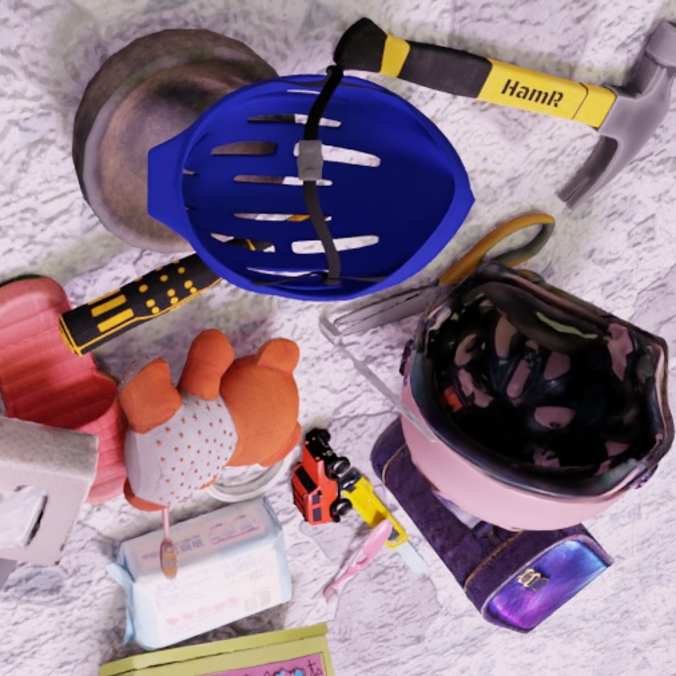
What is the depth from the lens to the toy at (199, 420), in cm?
104.3
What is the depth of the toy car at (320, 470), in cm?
118.8
